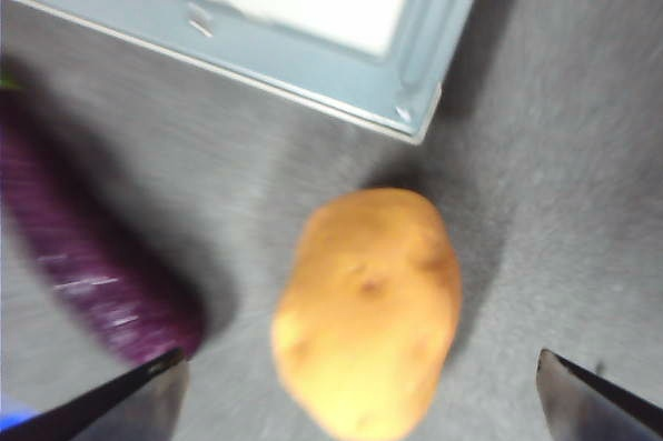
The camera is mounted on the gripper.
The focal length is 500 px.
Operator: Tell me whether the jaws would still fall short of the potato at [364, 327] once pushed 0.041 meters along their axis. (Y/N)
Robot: N
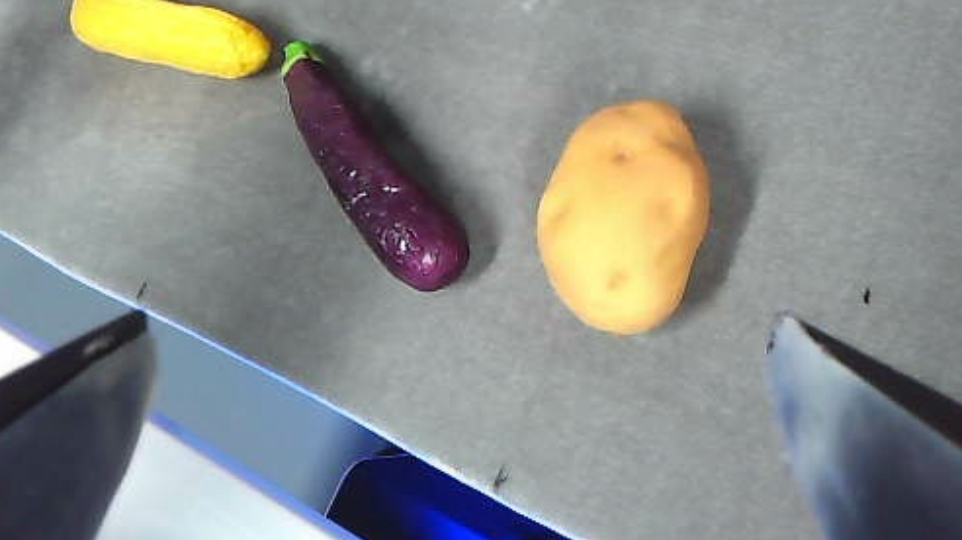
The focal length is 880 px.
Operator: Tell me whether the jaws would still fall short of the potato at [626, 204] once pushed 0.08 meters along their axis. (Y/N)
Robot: Y
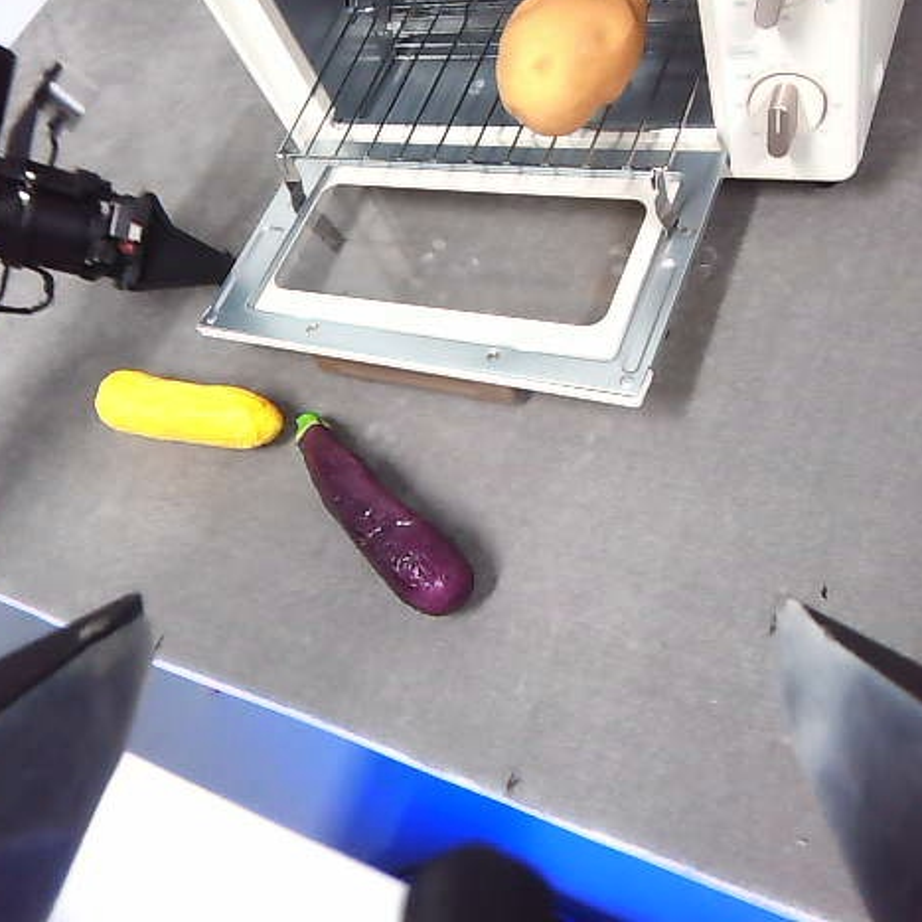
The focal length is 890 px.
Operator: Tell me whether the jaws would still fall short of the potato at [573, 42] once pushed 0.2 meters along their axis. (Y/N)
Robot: Y
